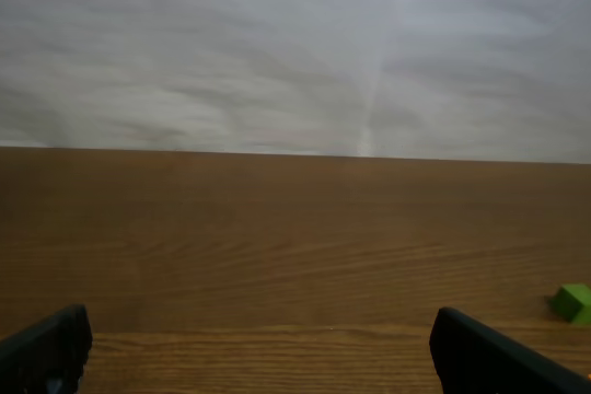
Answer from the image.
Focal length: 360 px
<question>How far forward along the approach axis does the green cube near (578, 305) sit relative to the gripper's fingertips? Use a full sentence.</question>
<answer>The forward distance from the fingertips along the approach axis to the green cube near (578, 305) is 0.202 m.</answer>
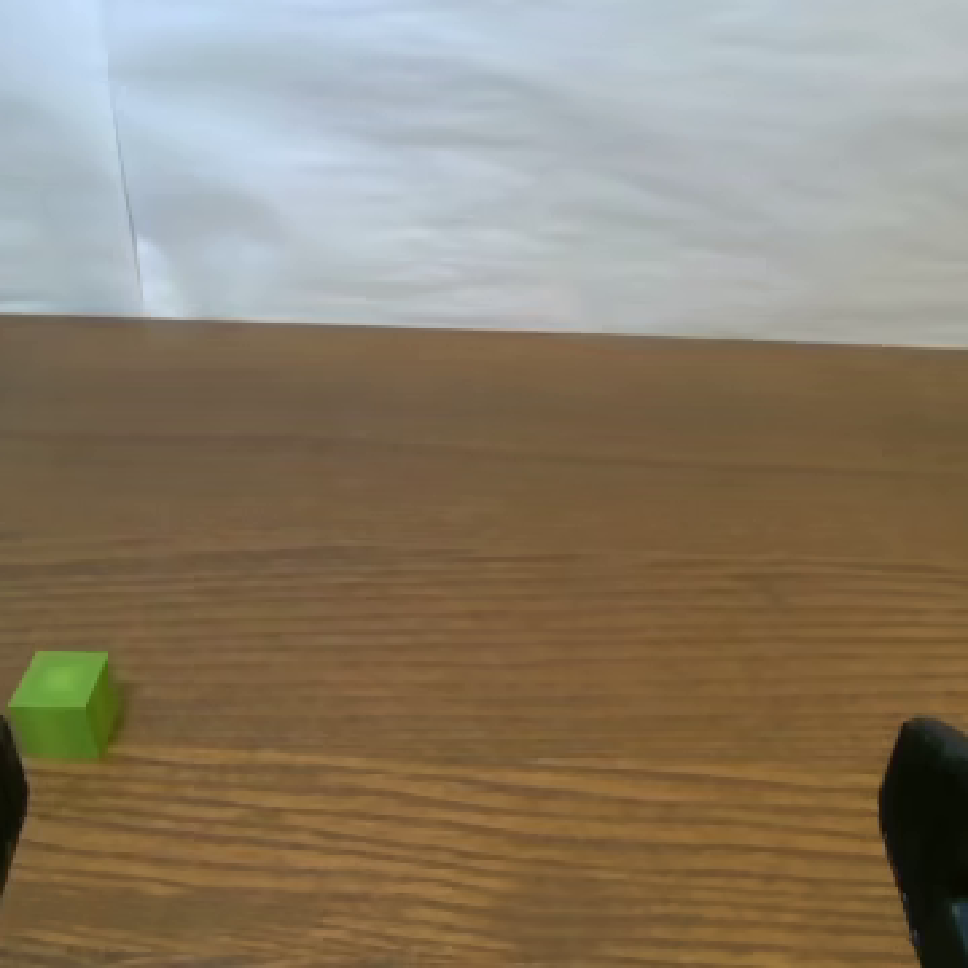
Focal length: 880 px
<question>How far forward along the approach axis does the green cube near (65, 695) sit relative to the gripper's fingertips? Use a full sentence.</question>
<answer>The forward distance from the fingertips along the approach axis to the green cube near (65, 695) is 0.155 m.</answer>
